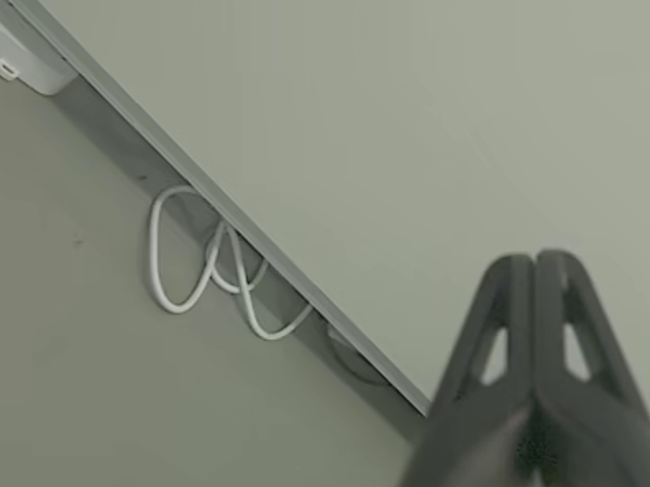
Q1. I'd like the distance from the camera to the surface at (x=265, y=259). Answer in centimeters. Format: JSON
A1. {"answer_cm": 95.0}

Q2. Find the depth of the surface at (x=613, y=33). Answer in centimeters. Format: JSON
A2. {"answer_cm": 63.0}

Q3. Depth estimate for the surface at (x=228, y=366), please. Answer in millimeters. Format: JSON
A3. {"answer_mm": 850}

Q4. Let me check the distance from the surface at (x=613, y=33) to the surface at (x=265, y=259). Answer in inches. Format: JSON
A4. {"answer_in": 18.8}

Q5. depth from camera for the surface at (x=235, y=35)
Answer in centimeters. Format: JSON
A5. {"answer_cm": 72.9}

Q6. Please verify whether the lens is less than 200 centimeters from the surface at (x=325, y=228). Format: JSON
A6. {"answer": true}

